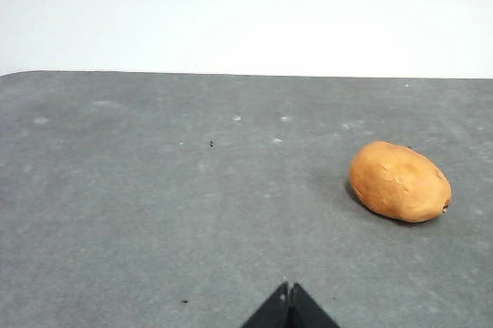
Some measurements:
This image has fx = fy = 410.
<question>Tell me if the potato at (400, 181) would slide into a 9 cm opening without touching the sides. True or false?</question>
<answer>true</answer>
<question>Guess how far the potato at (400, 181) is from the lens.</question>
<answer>33.7 cm</answer>
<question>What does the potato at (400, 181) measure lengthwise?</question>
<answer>8.9 cm</answer>
